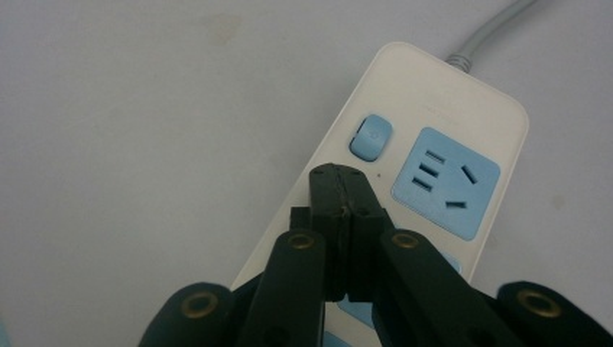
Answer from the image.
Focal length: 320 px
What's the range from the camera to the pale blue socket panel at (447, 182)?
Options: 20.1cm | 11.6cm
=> 11.6cm
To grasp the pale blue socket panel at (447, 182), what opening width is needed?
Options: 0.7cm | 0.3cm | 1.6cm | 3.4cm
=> 3.4cm
